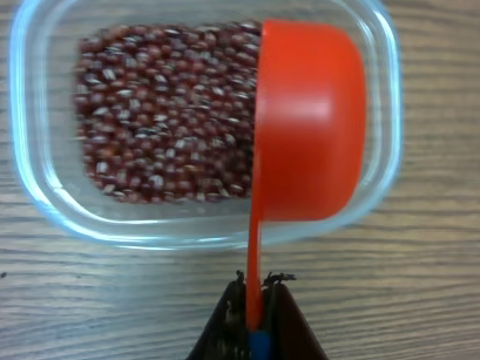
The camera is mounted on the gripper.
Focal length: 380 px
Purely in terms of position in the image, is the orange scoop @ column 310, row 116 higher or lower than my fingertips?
higher
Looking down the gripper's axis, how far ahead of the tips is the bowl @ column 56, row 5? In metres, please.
approximately 0.083 metres
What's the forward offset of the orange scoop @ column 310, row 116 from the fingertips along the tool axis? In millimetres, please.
approximately 18 millimetres
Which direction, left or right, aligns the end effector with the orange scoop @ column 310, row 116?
right
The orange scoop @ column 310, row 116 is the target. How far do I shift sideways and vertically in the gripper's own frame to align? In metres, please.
right 0.011 metres, up 0.043 metres
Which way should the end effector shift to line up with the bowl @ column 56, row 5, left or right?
left
